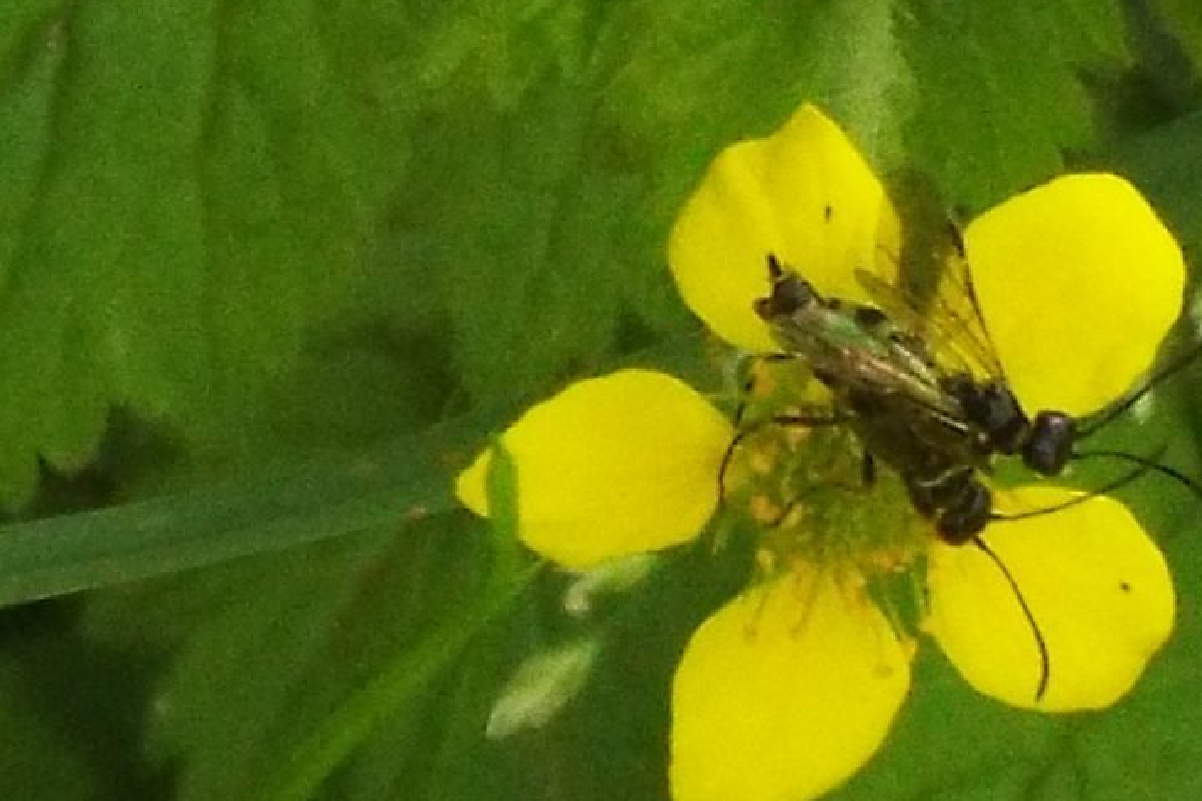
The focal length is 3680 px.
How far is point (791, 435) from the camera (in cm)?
8.1
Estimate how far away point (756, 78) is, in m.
0.08
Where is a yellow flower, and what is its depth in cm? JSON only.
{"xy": [816, 499], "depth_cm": 8.1}
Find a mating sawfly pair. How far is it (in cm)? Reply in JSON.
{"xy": [941, 400], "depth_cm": 7.9}
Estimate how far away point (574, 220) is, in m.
0.09
